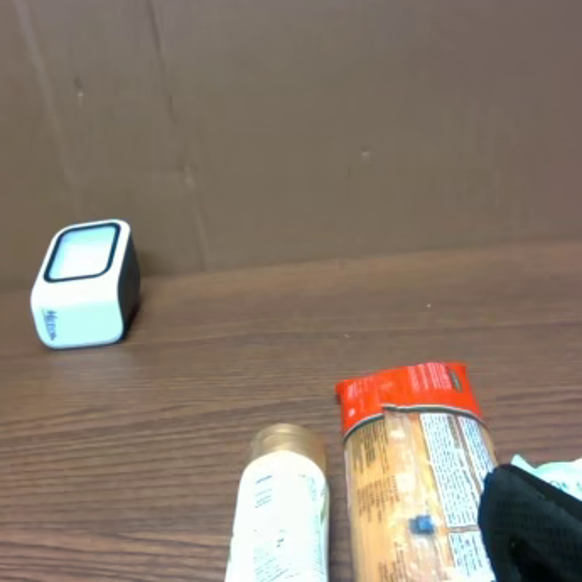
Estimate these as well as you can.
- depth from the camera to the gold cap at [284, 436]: 30.5 cm
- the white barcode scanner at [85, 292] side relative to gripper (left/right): Left
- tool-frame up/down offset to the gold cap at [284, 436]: 13.0 cm down
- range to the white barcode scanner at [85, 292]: 52.4 cm
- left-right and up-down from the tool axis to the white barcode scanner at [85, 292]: 13.3 cm left, 14.9 cm down
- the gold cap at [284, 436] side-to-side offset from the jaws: 3.4 cm right
